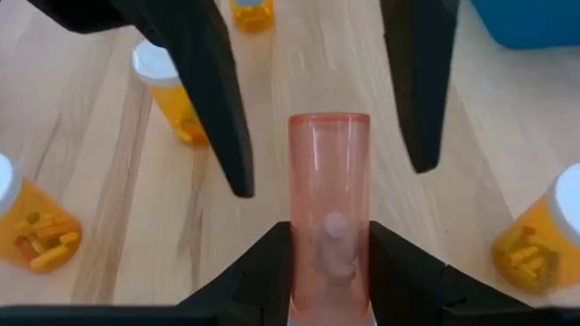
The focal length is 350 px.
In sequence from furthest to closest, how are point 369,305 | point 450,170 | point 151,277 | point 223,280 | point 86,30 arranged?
point 450,170
point 151,277
point 86,30
point 369,305
point 223,280

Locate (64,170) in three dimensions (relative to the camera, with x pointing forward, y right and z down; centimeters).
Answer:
(23.8, -15.6, 0.6)

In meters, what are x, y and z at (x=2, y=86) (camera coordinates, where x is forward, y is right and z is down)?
(0.290, -0.241, -0.064)

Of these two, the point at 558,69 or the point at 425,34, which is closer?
the point at 425,34

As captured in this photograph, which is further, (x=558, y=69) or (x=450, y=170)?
(x=558, y=69)

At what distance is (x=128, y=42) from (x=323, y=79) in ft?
0.601

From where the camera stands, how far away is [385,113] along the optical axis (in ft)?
0.830

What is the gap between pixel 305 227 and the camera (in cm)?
9.0

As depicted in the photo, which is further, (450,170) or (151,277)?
(450,170)

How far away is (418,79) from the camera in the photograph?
8.4 centimetres

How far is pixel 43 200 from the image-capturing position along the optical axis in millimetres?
182

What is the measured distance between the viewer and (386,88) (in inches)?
10.50

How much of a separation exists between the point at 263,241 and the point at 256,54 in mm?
238

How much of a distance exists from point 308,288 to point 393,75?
64 mm

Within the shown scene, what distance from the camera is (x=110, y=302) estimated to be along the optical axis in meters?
0.186

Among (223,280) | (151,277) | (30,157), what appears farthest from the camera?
(30,157)

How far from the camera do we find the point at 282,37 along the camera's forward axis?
30.8 centimetres

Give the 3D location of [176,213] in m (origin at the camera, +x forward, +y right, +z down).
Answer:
(0.215, -0.071, 0.032)

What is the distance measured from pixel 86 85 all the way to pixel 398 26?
0.276m

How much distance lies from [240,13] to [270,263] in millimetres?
273

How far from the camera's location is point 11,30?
336 mm

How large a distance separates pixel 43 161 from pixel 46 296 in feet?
0.331

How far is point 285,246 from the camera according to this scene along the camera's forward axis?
8.6 cm
